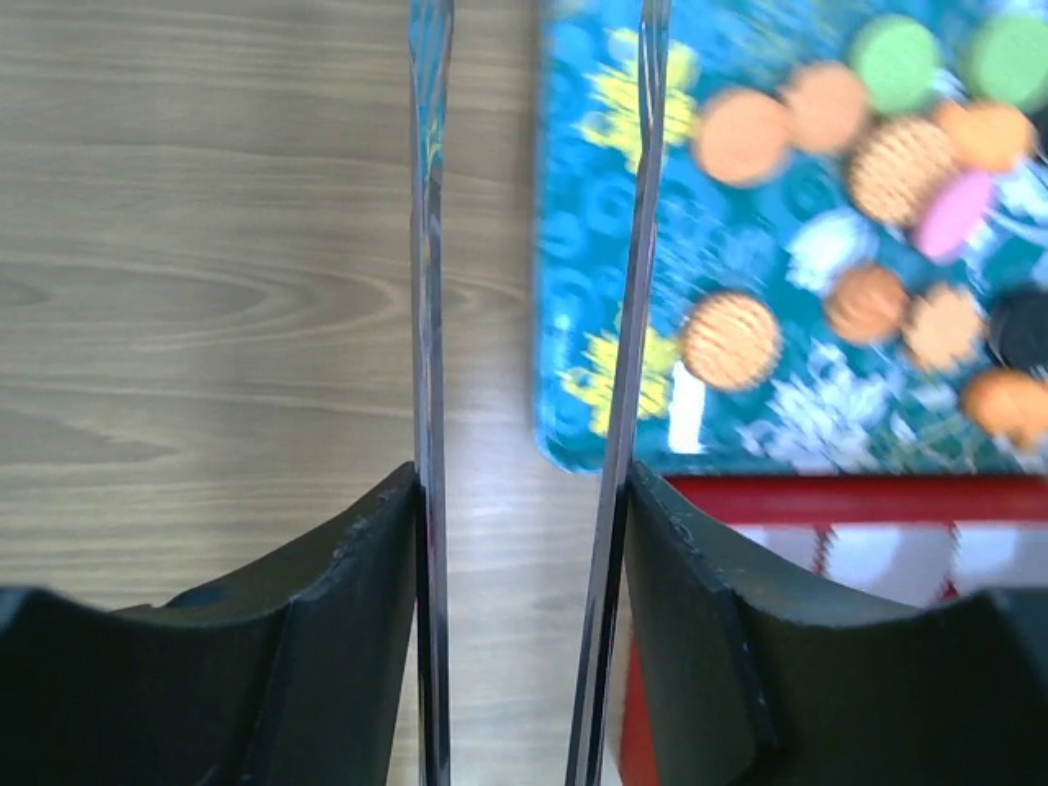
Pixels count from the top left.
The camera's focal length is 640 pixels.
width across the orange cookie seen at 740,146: 44 millimeters
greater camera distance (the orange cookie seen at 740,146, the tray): the tray
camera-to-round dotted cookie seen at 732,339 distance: 314 millimeters
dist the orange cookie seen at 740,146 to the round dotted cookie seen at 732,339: 90 millimeters
